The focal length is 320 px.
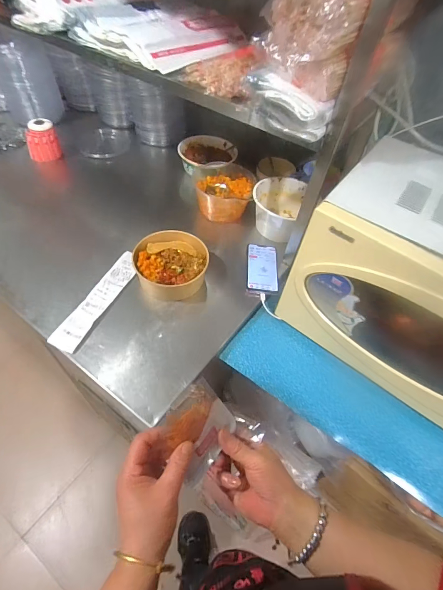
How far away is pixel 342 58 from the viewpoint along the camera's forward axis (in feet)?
1.48

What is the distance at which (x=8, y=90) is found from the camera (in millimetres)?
1019

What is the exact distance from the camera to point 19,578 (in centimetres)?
100.0

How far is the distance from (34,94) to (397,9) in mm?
1115

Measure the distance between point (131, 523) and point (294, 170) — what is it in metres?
0.89

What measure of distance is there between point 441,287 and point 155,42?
0.72 metres

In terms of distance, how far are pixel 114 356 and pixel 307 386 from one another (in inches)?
14.90

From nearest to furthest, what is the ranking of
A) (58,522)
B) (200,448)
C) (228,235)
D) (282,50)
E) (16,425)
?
(200,448)
(282,50)
(228,235)
(58,522)
(16,425)

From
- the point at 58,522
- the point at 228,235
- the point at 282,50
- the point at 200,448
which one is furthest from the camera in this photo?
the point at 58,522

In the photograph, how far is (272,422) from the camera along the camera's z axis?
96.5 cm

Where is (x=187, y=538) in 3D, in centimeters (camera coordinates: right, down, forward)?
(-11.2, 79.5, 103.2)

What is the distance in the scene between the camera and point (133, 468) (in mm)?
309

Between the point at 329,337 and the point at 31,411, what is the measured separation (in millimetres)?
1225

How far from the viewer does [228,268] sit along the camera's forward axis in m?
0.94

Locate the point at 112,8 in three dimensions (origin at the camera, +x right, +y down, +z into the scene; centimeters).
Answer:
(-24.8, -64.9, 71.6)

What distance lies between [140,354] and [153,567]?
36.2 centimetres

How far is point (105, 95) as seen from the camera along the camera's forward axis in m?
1.09

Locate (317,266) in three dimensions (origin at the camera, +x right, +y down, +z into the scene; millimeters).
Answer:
(166, -50, 547)

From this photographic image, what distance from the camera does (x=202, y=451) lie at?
1.147 feet

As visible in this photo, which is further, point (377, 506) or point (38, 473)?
point (38, 473)

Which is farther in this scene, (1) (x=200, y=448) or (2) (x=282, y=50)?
(2) (x=282, y=50)

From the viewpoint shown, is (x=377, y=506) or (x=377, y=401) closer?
(x=377, y=401)

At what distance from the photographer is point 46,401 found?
4.190ft
